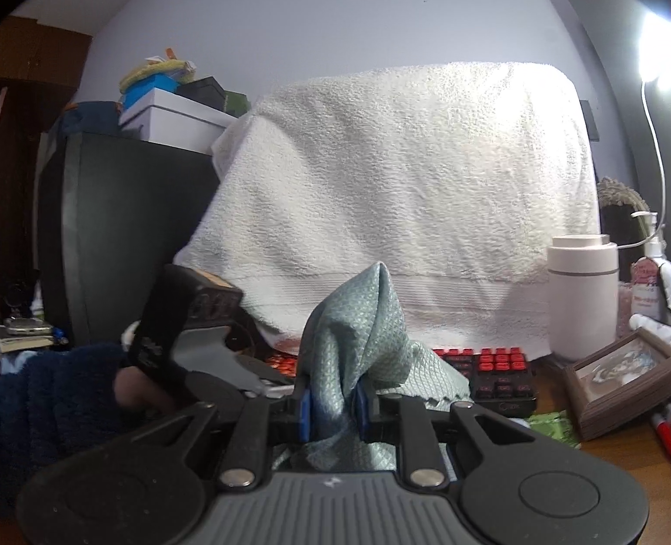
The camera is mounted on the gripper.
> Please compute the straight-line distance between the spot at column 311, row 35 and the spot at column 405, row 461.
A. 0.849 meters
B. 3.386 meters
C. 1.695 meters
A. 0.849 meters
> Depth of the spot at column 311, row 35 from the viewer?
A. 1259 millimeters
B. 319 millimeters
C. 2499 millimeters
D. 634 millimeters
D. 634 millimeters
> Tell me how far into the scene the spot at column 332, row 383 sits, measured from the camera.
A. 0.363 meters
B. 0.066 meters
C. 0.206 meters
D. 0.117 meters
D. 0.117 meters
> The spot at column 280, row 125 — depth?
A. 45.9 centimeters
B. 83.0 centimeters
A. 45.9 centimeters
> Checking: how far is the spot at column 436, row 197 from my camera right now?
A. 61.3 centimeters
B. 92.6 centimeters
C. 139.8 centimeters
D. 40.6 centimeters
D. 40.6 centimeters
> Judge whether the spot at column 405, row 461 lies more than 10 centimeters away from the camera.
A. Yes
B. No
B. No
